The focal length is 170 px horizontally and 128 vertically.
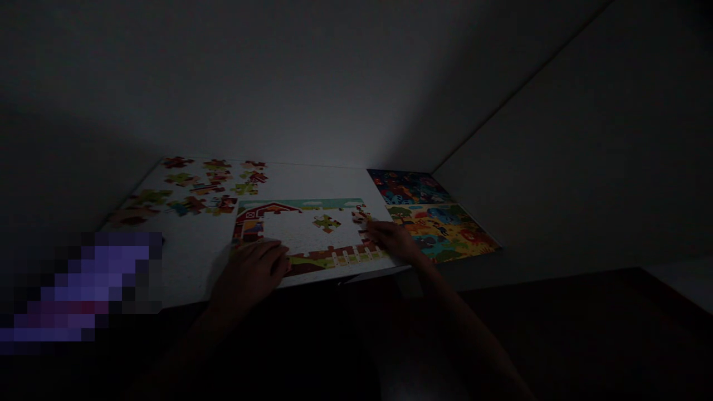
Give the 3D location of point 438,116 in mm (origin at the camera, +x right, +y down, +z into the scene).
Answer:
(275, -366, 563)

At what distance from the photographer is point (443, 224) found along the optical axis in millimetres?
535

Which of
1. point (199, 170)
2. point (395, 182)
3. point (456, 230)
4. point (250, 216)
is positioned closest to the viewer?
point (250, 216)

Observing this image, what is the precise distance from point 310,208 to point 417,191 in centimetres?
40.5

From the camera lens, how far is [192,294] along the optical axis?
0.844 feet

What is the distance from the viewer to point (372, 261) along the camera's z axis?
37.1 centimetres

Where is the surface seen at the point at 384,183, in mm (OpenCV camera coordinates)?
(110, -84, 626)

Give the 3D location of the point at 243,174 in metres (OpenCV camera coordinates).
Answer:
(-0.302, -0.097, 0.477)

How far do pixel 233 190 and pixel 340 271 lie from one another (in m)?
0.359

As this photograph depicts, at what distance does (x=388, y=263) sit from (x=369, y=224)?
124 mm

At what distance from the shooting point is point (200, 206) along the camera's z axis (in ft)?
1.213

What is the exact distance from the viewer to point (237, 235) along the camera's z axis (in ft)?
1.125

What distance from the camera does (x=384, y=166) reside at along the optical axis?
26.48 inches

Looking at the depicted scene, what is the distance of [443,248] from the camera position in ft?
1.505

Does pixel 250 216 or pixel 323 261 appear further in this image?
pixel 250 216

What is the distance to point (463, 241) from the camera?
0.498 meters

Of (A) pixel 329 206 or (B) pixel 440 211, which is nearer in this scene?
(A) pixel 329 206

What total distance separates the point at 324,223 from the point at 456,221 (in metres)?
0.430

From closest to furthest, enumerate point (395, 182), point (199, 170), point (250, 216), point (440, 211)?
1. point (250, 216)
2. point (199, 170)
3. point (440, 211)
4. point (395, 182)

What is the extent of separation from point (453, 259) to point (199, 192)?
2.115 ft

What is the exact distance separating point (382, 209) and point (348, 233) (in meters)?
0.159

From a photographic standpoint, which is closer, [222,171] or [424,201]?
[222,171]

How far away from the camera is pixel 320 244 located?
0.372 meters
